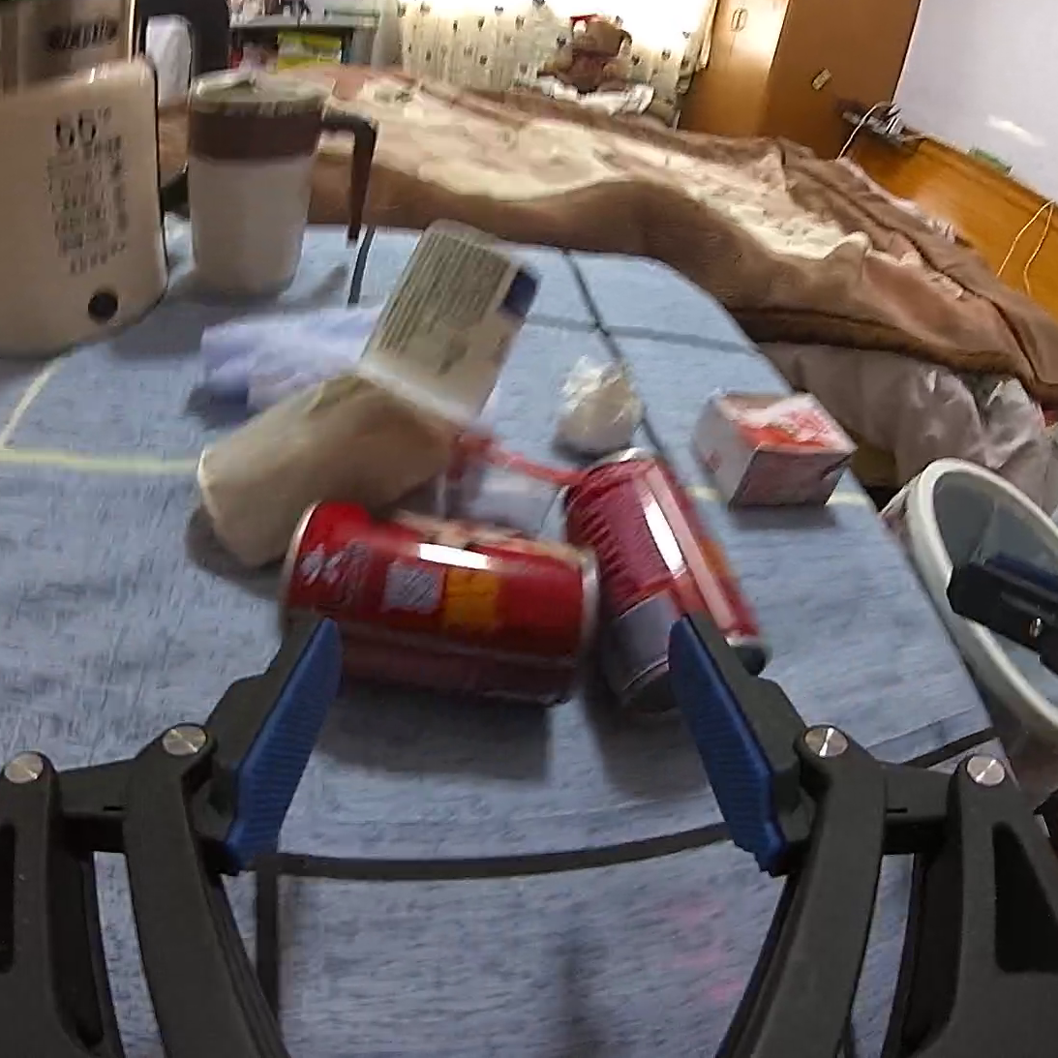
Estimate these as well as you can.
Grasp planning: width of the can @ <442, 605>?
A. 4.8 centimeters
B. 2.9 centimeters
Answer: A
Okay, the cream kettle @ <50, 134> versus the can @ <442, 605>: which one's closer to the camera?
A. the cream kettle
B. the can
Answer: B
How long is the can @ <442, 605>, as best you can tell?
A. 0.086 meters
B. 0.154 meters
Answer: A
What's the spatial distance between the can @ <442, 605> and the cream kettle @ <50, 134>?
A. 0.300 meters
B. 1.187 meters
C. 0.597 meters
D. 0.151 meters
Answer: A
